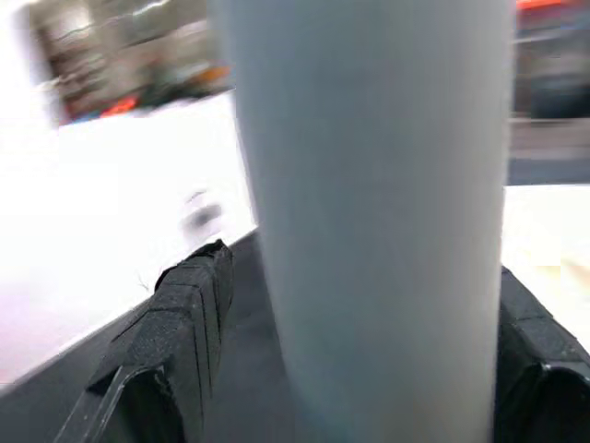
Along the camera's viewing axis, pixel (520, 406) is 6.2 centimetres out.
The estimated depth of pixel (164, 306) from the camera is 7.0 centimetres.
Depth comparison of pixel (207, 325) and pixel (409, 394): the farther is pixel (207, 325).
